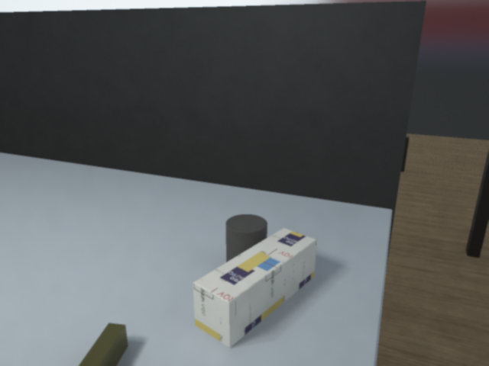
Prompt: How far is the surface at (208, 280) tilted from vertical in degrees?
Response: 90

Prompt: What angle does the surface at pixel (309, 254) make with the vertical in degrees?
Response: 0

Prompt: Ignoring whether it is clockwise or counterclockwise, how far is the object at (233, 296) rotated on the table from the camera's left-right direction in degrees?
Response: 50

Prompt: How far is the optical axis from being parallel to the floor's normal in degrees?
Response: 70

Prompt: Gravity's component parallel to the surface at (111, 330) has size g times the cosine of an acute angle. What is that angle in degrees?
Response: 90

